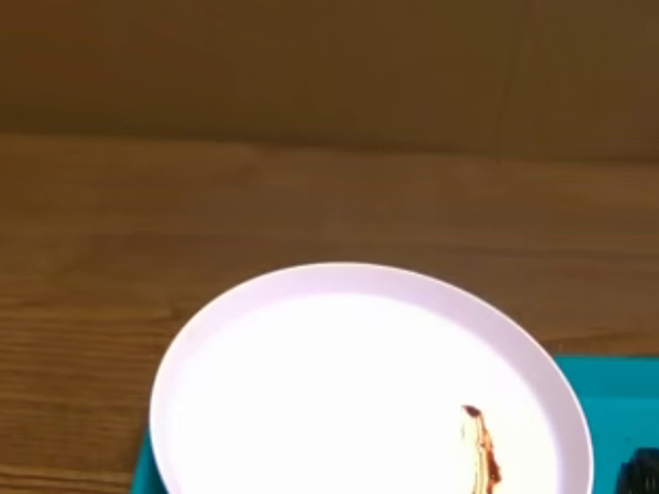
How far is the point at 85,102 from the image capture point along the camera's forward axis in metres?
0.616

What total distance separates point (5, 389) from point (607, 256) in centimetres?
38.9

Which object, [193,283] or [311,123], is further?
[311,123]

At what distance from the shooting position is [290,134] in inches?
24.39

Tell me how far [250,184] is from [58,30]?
0.226 m

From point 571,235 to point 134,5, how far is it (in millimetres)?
395

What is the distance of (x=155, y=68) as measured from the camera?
594 millimetres

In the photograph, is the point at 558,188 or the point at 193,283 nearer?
the point at 193,283

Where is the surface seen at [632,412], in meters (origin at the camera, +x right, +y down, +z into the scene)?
(0.150, 0.082, 0.350)

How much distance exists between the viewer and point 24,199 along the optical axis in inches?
19.72

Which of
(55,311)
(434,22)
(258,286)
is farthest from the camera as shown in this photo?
(434,22)

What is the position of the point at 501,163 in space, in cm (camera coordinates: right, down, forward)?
(14.9, -7.3, 61.0)

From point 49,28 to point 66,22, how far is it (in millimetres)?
18

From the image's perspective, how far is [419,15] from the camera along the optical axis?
55.8cm

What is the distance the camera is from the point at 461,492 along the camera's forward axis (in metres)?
0.290

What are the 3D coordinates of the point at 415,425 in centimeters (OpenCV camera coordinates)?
(3.9, 8.2, 31.9)

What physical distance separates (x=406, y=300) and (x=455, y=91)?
0.958ft

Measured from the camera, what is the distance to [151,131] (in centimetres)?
62.8

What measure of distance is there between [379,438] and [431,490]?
3.3cm

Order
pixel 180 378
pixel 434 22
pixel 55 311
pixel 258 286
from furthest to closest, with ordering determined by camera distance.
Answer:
pixel 434 22
pixel 55 311
pixel 258 286
pixel 180 378

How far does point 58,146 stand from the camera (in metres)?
0.587

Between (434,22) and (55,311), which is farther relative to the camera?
(434,22)

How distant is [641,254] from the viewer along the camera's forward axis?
488 millimetres
